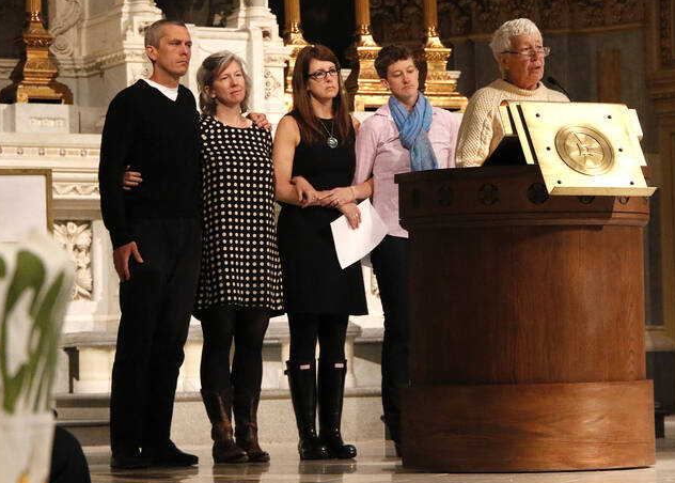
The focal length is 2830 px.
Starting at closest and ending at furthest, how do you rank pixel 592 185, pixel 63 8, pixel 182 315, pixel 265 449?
pixel 592 185
pixel 182 315
pixel 265 449
pixel 63 8

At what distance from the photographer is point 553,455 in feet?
25.1

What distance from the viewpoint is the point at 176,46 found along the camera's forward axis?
937 cm

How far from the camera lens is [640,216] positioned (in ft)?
26.5

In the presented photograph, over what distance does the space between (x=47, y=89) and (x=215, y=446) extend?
7.00 metres

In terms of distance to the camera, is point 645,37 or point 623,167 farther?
point 645,37

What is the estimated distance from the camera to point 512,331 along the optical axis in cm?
780

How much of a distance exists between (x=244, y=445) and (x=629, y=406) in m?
1.91

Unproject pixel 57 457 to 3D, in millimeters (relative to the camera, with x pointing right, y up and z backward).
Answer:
(-199, -153, -2005)

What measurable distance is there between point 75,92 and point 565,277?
31.2 ft

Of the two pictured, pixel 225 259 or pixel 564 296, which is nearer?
pixel 564 296

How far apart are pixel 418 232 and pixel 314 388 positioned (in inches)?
61.9

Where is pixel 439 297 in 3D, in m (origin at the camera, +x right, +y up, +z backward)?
(0.29, -0.16, -8.00)

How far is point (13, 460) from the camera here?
1.54 meters

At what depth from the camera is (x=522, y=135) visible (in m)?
7.65

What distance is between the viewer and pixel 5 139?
14579mm

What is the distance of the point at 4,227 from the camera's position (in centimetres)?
1227

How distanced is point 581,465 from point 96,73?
31.2 ft

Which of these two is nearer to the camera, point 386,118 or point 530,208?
point 530,208

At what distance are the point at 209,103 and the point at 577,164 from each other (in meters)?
2.12

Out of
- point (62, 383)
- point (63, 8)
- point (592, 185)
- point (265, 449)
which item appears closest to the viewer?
point (592, 185)

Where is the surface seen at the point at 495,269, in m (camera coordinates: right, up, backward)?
(0.44, -0.08, -7.83)

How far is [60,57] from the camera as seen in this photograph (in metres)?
17.0
